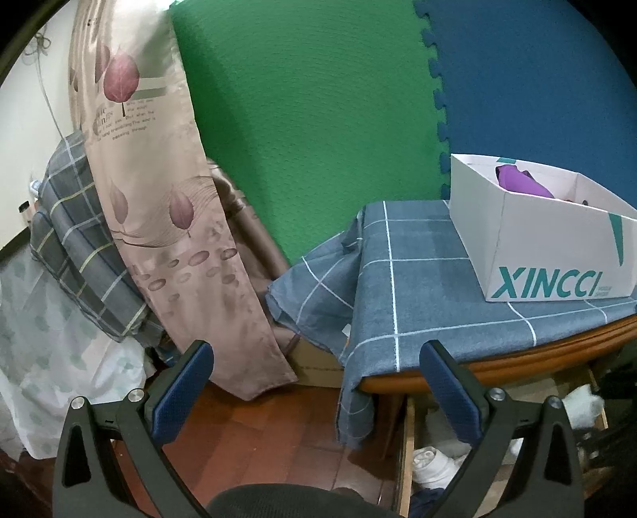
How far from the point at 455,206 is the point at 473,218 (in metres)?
0.10

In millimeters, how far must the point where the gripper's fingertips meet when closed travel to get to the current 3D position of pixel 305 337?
420

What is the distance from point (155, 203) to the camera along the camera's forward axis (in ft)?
1.38

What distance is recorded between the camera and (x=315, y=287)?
499 mm

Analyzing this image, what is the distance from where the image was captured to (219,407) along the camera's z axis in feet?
2.12

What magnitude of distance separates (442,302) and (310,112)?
49.7 centimetres

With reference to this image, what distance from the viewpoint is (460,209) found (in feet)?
0.99

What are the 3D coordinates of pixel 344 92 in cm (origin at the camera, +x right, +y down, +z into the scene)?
(5.9, -39.6, 43.5)

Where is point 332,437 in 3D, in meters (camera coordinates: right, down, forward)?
(0.038, 0.432, 0.533)

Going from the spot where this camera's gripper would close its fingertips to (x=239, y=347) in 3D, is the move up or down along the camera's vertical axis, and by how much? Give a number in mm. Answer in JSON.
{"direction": "down", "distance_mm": 151}

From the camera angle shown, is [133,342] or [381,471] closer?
[381,471]

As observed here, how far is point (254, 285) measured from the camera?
619mm

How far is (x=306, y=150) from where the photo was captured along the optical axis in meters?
0.54

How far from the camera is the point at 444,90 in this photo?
37.1 centimetres

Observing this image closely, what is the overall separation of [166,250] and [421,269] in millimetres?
497

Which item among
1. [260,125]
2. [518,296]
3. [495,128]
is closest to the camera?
[518,296]

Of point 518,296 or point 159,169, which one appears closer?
point 518,296

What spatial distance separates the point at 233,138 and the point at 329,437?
0.83 meters

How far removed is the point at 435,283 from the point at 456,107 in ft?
1.44

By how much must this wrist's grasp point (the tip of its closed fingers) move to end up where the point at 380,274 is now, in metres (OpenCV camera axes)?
(0.072, -0.031, 0.143)

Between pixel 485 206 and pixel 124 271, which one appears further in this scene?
pixel 124 271

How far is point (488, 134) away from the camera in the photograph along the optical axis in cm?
39.8

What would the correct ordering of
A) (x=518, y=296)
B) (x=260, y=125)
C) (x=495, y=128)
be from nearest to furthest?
(x=518, y=296) < (x=495, y=128) < (x=260, y=125)

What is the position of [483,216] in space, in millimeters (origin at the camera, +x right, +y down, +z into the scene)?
(168, -56, 203)

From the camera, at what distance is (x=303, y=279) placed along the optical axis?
1.702 ft

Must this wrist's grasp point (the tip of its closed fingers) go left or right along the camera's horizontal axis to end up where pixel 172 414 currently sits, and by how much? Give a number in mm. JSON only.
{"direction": "left", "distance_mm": 50}

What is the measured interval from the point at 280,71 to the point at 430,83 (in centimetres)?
34.0
